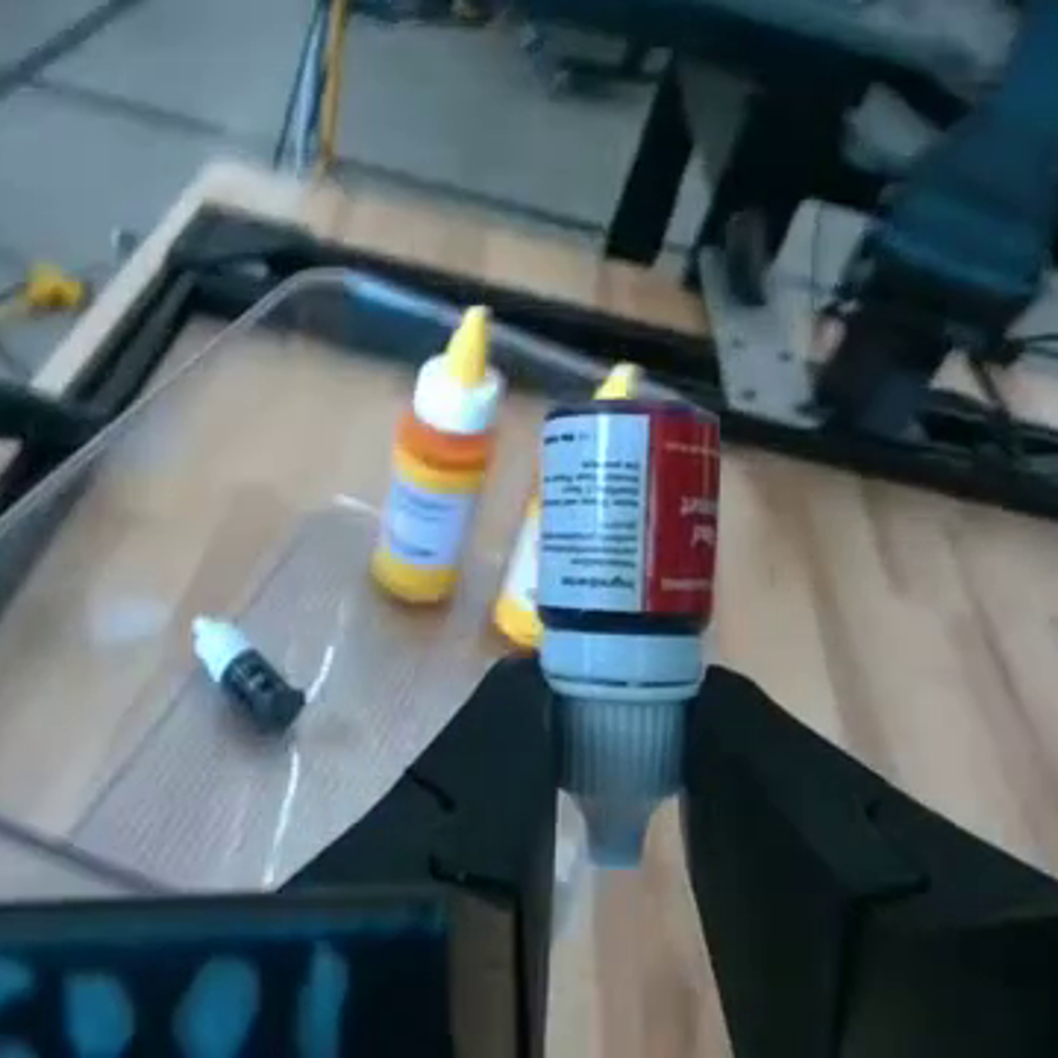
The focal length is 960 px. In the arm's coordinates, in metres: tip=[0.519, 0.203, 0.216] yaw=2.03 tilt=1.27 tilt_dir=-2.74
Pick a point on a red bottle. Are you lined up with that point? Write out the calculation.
Red bottle: at (627, 559)
Where the gripper would land if it went straight down: (628, 708)
Error right in the image ≈ -0.005 m
Error up in the image ≈ -0.002 m
Image right, in the arm's axes = (cos(yaw), sin(yaw)) = (cos(2.03), sin(2.03)) = (-0.443, 0.896)
Image up, in the arm's axes = (-sin(yaw), cos(yaw)) = (-0.896, -0.443)
Move = error right × image right + error up × image up = -0.005 × (-0.443, 0.896) + (-0.002) × (-0.896, -0.443) = (0.004, -0.004) m
New position = tip + move = (0.519, 0.203) + (0.004, -0.004) = (0.523, 0.199) m
Distance to move = √(0.004² + (-0.004)²) = 0.006 m
Lined up (within 0.02 m)? 0.006 < 0.02, so yes
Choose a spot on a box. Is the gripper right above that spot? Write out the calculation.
Box: at (36, 633)
Where the gripper would land if it went straight down: (628, 708)
Error right in the image ≈ -0.150 m
Error up in the image ≈ 0.155 m
Image right, in the arm's axes = (cos(yaw), sin(yaw)) = (cos(2.03), sin(2.03)) = (-0.443, 0.896)
Image up, in the arm's axes = (-sin(yaw), cos(yaw)) = (-0.896, -0.443)
Move = error right × image right + error up × image up = -0.150 × (-0.443, 0.896) + 0.155 × (-0.896, -0.443) = (-0.072, -0.203) m
New position = tip + move = (0.519, 0.203) + (-0.072, -0.203) = (0.447, 0.000) m
Distance to move = √((-0.072)² + (-0.203)²) = 0.215 m
Lined up (within 0.02 m)? 0.215 ≥ 0.02, so no
